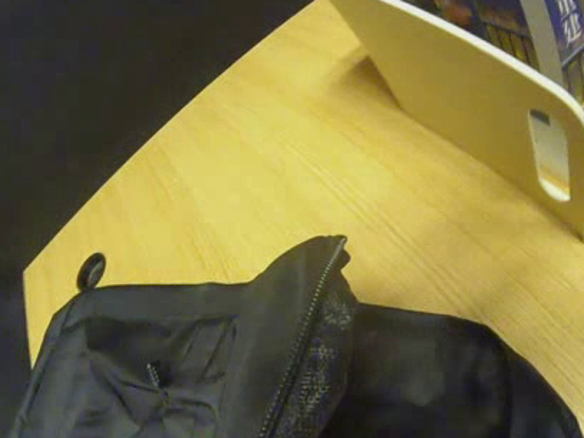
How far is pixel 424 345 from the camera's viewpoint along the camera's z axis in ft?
0.779

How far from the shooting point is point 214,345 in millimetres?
326

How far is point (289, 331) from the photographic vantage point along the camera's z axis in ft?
0.450

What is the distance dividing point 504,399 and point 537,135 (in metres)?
0.165

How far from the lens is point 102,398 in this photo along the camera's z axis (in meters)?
0.312

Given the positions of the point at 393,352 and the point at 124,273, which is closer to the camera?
the point at 393,352

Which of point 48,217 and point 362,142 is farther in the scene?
point 48,217

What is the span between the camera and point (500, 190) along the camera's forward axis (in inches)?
12.77

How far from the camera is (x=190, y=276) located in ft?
1.421

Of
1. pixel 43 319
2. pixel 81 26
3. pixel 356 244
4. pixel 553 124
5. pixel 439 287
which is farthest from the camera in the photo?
pixel 43 319

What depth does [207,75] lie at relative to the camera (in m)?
0.590

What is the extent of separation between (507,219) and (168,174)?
1.299 feet

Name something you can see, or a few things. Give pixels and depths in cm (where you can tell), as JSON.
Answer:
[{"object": "black schoolbag", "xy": [217, 387]}, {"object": "white bookshelf", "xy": [518, 99], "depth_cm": 21.7}]

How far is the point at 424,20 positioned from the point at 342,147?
0.677ft

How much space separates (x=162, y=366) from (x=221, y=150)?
0.970 ft

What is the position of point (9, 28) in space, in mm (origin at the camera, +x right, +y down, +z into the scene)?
(-291, -249, 391)

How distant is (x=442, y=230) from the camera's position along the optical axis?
1.081ft

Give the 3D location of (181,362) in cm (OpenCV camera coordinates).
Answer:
(-8.1, 12.2, 32.1)
